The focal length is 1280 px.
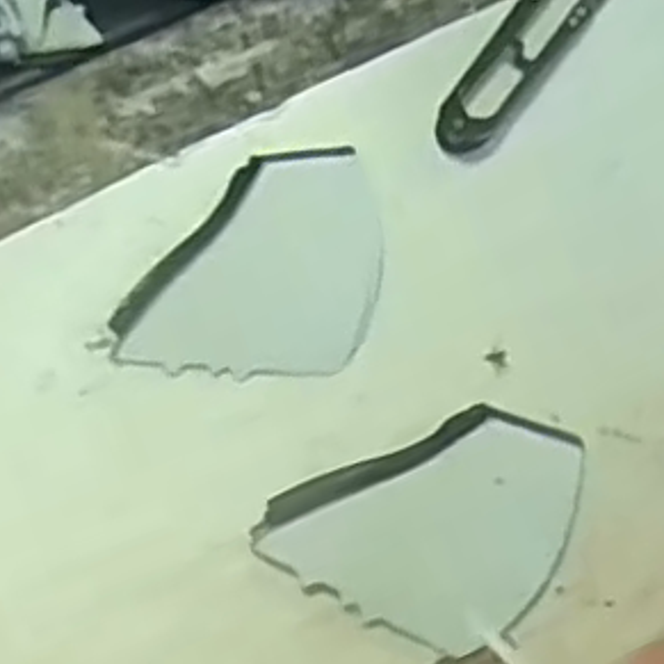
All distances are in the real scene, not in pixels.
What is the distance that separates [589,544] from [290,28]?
192mm

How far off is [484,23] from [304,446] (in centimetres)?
15.2

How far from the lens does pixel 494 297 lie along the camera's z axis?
39.7cm

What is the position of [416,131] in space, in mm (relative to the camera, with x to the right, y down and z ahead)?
(26, -62, 413)

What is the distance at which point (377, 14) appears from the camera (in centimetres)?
43.3

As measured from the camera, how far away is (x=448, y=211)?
16.02 inches

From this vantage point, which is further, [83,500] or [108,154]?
[108,154]

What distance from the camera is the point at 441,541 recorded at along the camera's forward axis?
36.3 cm

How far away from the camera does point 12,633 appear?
0.350 m

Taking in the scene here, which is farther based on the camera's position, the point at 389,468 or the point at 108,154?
the point at 108,154

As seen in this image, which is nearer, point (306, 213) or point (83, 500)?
point (83, 500)

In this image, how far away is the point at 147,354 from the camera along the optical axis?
1.262ft

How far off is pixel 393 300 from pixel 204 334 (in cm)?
5.9

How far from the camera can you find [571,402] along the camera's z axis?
0.386m

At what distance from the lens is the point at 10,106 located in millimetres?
414

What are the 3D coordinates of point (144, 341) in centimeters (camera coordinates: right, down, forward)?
(-5.6, 0.3, 38.6)

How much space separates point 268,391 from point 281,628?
0.071 meters

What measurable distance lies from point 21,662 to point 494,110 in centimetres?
22.3

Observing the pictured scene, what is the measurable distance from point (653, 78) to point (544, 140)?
4.2cm

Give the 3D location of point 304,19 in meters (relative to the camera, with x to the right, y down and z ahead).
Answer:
(-0.009, -0.100, 0.430)

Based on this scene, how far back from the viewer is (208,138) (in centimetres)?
41.0
